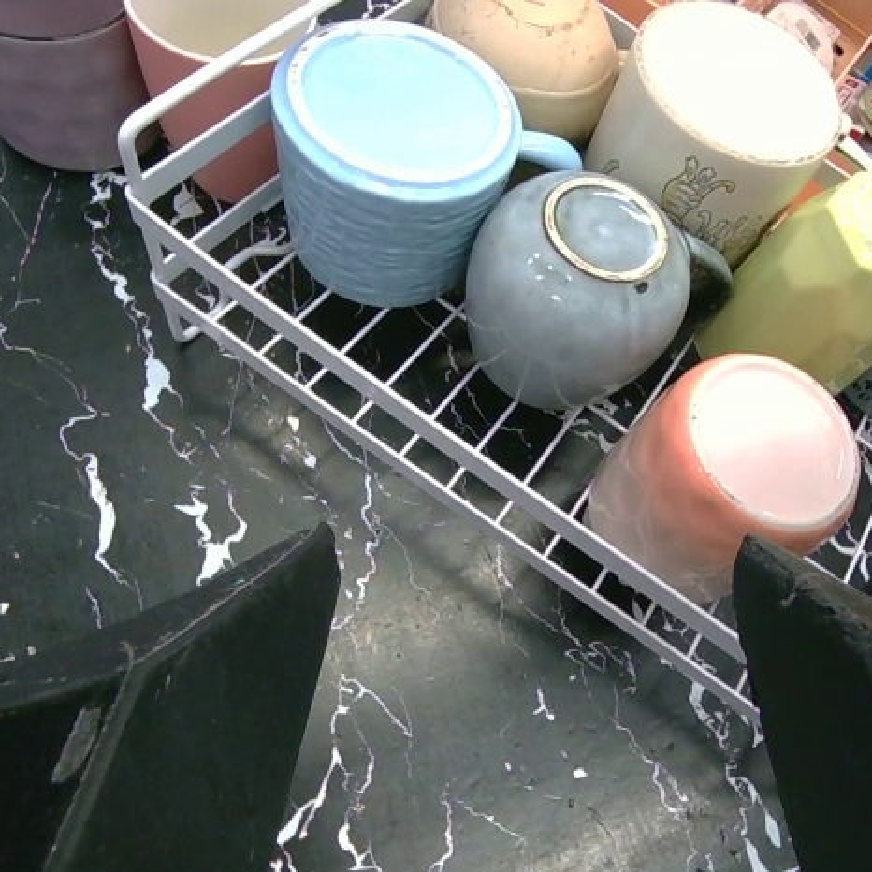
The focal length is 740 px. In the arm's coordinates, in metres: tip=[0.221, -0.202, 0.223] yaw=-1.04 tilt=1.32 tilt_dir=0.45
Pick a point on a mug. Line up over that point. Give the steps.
Mug: at (397, 169)
Going straight down, the gripper lands at: (405, 685)
Offset right in the picture ≈ -0.034 m
Offset up in the picture ≈ 0.173 m
Picture right, in the arm's axes = (cos(yaw), sin(yaw)) = (cos(-1.04), sin(-1.04)) = (0.506, -0.862)
Picture up, in the arm's axes = (-sin(yaw), cos(yaw)) = (0.862, 0.506)
Move = offset right × picture right + offset up × picture up = -0.034 × (0.506, -0.862) + 0.173 × (0.862, 0.506) = (0.132, 0.117) m
Goal = tip + move = (0.221, -0.202) + (0.132, 0.117) = (0.353, -0.085) m
Length of the move = √(0.132² + 0.117²) = 0.176 m
Lined up to begin with (within 0.02 m)? 0.176 ≥ 0.02, so no
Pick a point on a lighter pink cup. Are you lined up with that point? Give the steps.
Lighter pink cup: at (747, 450)
Going straight down, the gripper lands at: (405, 685)
Offset right in the picture ≈ 0.102 m
Offset up in the picture ≈ 0.070 m
Picture right, in the arm's axes = (cos(yaw), sin(yaw)) = (cos(-1.04), sin(-1.04)) = (0.506, -0.862)
Picture up, in the arm's axes = (-sin(yaw), cos(yaw)) = (0.862, 0.506)
Move = offset right × picture right + offset up × picture up = 0.102 × (0.506, -0.862) + 0.070 × (0.862, 0.506) = (0.112, -0.053) m
Goal = tip + move = (0.221, -0.202) + (0.112, -0.053) = (0.333, -0.255) m
Length of the move = √(0.112² + (-0.053)²) = 0.124 m
Lined up (within 0.02 m)? 0.124 ≥ 0.02, so no
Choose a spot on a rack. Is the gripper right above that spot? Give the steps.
Rack: at (348, 373)
Going straight down, the gripper lands at: (405, 685)
Offset right in the picture ≈ -0.042 m
Offset up in the picture ≈ 0.096 m
Picture right, in the arm's axes = (cos(yaw), sin(yaw)) = (cos(-1.04), sin(-1.04)) = (0.506, -0.862)
Picture up, in the arm's axes = (-sin(yaw), cos(yaw)) = (0.862, 0.506)
Move = offset right × picture right + offset up × picture up = -0.042 × (0.506, -0.862) + 0.096 × (0.862, 0.506) = (0.062, 0.085) m
Goal = tip + move = (0.221, -0.202) + (0.062, 0.085) = (0.283, -0.117) m
Length of the move = √(0.062² + 0.085²) = 0.105 m
Lined up (within 0.02 m)? 0.105 ≥ 0.02, so no
